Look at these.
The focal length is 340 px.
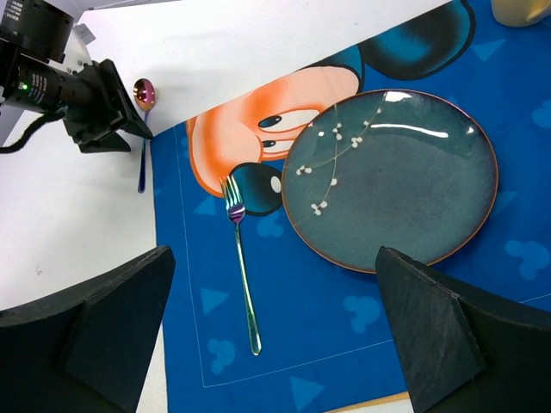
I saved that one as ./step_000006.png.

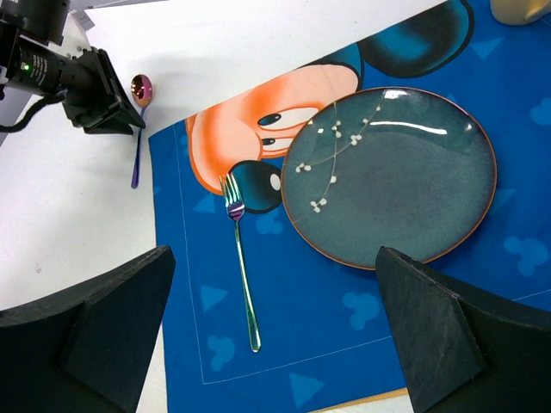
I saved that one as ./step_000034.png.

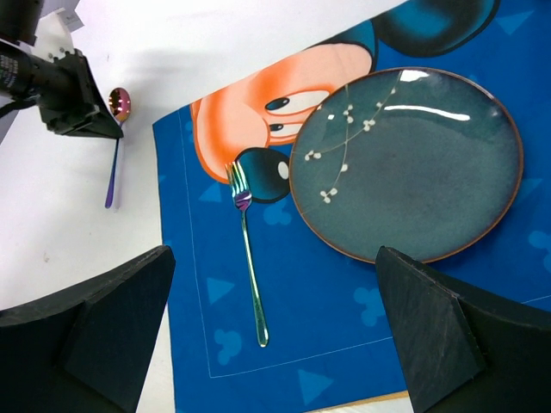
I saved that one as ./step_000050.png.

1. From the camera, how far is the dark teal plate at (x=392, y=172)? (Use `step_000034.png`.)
36.5 cm.
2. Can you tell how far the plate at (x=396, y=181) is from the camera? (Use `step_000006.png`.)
36.0 cm.
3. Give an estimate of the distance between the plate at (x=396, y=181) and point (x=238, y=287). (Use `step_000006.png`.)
20.7 cm.
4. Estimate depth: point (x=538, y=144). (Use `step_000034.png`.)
32.9 cm.
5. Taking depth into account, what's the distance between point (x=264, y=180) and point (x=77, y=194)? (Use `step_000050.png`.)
32.0 cm.
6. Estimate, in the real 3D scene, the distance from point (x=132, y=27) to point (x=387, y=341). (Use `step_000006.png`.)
73.0 cm.
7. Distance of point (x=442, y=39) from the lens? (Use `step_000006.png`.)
41.9 cm.
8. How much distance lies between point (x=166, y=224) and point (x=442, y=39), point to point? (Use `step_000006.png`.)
42.4 cm.
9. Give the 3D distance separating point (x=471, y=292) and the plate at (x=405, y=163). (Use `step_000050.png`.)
27.4 cm.
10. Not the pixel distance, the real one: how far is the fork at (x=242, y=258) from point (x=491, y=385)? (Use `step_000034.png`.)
33.4 cm.
